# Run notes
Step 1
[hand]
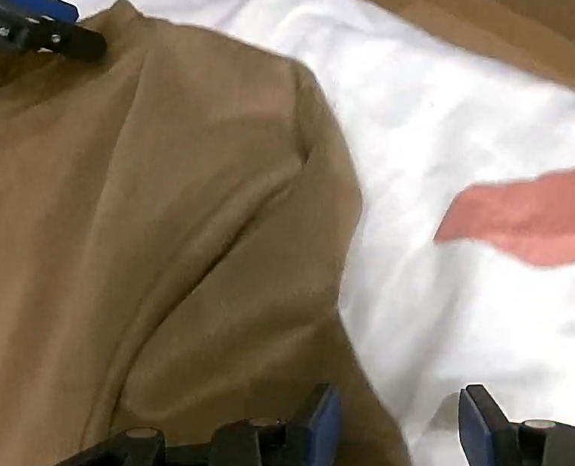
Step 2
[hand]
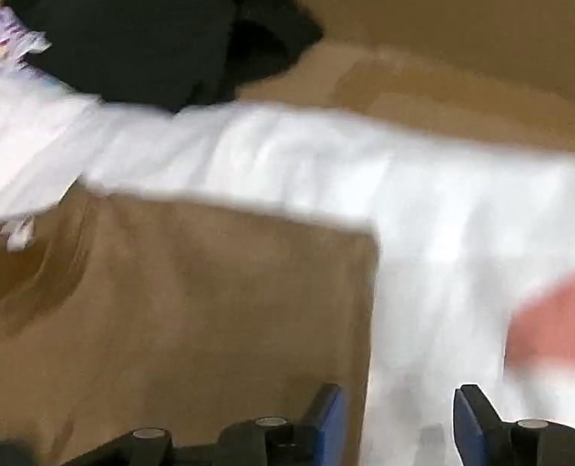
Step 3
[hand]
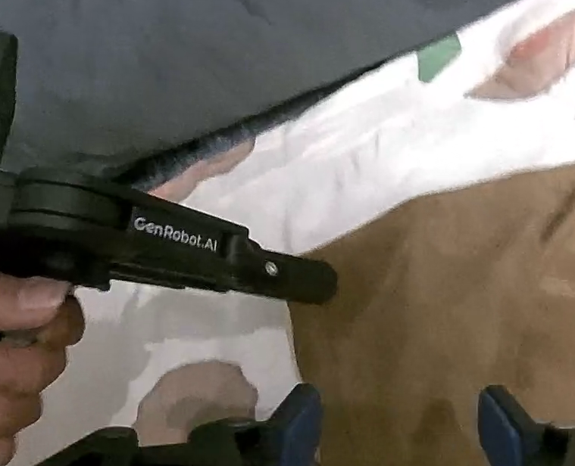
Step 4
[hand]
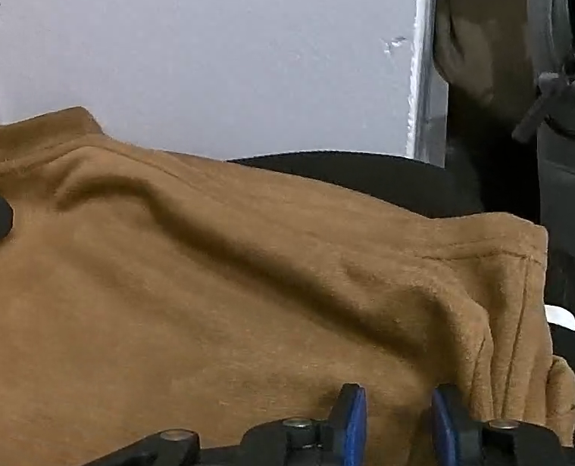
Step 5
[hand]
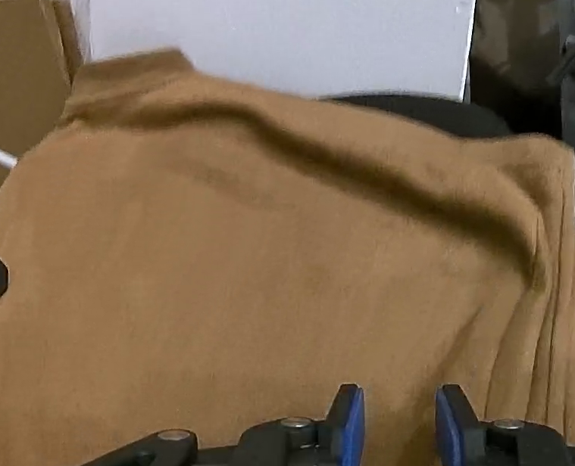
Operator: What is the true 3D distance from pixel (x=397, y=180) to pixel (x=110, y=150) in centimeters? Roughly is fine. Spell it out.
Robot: Fourteen centimetres
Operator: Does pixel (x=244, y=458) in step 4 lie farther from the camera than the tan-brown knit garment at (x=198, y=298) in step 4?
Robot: No
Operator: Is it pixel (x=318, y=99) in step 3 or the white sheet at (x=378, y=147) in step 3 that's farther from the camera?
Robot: Pixel (x=318, y=99) in step 3
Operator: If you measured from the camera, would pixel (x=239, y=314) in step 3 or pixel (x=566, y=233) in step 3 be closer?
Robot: Pixel (x=566, y=233) in step 3
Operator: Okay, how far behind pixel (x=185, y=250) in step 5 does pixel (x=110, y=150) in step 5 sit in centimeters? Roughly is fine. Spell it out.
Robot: Four centimetres
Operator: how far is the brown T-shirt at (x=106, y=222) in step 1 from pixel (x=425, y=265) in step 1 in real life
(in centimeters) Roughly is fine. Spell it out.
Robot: Fifteen centimetres
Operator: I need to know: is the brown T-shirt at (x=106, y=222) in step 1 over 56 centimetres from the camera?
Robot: No
